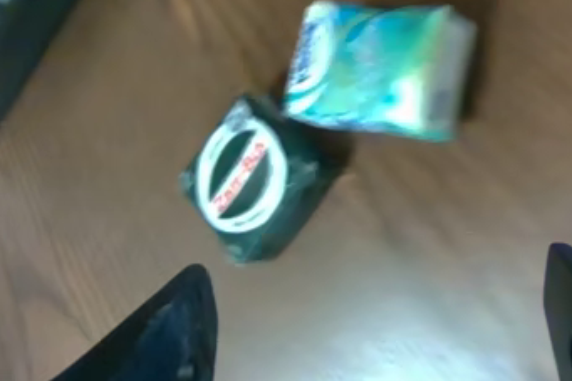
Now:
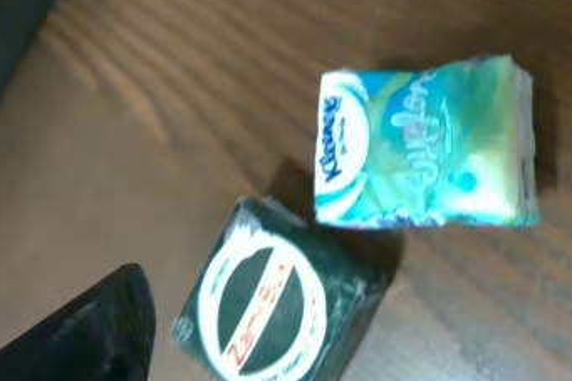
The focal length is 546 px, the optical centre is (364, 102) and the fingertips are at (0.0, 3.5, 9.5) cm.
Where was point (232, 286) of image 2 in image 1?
[224, 154]
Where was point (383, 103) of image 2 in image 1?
[346, 31]
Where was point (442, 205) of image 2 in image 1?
[375, 115]
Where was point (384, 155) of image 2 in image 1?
[341, 70]
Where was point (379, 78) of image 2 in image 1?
[350, 11]
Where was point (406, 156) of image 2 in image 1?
[355, 74]
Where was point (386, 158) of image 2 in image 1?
[342, 73]
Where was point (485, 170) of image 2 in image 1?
[407, 93]
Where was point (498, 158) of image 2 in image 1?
[417, 86]
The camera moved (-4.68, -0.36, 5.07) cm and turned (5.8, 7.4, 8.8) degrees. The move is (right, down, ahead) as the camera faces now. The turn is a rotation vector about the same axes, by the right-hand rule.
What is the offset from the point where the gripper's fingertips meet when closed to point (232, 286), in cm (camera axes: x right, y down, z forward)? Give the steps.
Same point in image 1: (224, 154)
Lens distortion: small
Without the rotation = (224, 154) rotated by (-5.8, -7.4, -8.8) degrees = (158, 242)
Parallax in x = 158 - 232 = -74 px
Pixels from centre = 158 - 364 = -206 px
Depth = (focal length * move right - pixels from centre * move ahead) / parallax = (546 * (-4.68) - (-206) * 5.07) / (-74) = (-2555.28 - (-1044.42)) / (-74) = -1510.86 / (-74) = 20.4 cm
Right of the camera = (x - centre x) * depth / focal length = (232 - 364) * 20.4 / 546 = -4.9 cm
Down from the camera = (y - centre y) * depth / focal length = (286 - 102) * 20.4 / 546 = 6.9 cm
From the fingertips = (right, down, depth) - fingertips = (-4.9, 6.9, 20.4) - (0.0, 3.5, 9.5) = (-4.9, 3.4, 10.9) cm
Would closing now pinch that exact spot? no
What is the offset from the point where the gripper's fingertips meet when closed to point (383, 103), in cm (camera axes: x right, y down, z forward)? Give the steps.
Same point in image 1: (346, 31)
Lens distortion: small
Without the rotation = (346, 31) rotated by (-5.8, -7.4, -8.8) degrees = (269, 95)
Parallax in x = 269 - 383 = -114 px
Pixels from centre = 269 - 364 = -95 px
Depth = (focal length * move right - pixels from centre * move ahead) / parallax = (546 * (-4.68) - (-95) * 5.07) / (-114) = (-2555.28 - (-481.65)) / (-114) = -2073.63 / (-114) = 18.2 cm
Right of the camera = (x - centre x) * depth / focal length = (383 - 364) * 18.2 / 546 = 0.6 cm
Down from the camera = (y - centre y) * depth / focal length = (103 - 102) * 18.2 / 546 = 0.0 cm
From the fingertips = (right, down, depth) - fingertips = (0.6, 0.0, 18.2) - (0.0, 3.5, 9.5) = (0.6, -3.5, 8.7) cm
Would closing now pinch that exact spot? no
